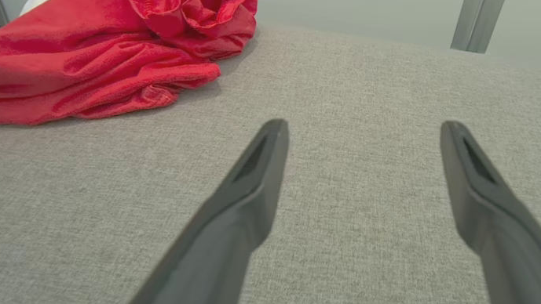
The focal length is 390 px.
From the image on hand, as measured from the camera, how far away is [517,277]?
6.0 cm

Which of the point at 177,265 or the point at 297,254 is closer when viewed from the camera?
the point at 177,265

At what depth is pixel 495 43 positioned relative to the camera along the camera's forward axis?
0.675 metres

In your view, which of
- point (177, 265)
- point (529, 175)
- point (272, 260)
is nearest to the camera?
point (177, 265)

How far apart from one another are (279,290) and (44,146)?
0.192 metres

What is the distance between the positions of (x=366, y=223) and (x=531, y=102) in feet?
0.747

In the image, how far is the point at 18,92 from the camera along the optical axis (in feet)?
0.967

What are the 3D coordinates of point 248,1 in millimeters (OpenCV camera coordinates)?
(-23, -154, 391)

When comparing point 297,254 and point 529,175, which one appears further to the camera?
point 529,175

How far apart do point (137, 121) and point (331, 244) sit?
0.174 m

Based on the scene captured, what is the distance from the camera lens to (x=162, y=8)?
31.0cm

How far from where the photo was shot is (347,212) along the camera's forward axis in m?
0.233

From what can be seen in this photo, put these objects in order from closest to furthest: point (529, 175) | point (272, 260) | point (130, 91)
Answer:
point (272, 260), point (529, 175), point (130, 91)

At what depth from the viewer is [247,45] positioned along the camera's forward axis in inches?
15.95

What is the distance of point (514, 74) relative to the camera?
36.8 centimetres

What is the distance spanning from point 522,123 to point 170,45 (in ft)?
1.000

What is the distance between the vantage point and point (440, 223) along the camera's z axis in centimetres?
22.3

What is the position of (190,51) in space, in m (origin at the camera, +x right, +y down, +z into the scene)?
(-0.066, -0.085, 0.333)

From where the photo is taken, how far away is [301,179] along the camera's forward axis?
0.255 m

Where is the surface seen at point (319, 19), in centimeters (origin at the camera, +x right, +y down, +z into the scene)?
(9.6, -26.5, 73.9)

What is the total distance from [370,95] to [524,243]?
275mm

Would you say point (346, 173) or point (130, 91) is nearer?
point (346, 173)

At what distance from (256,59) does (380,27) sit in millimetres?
438
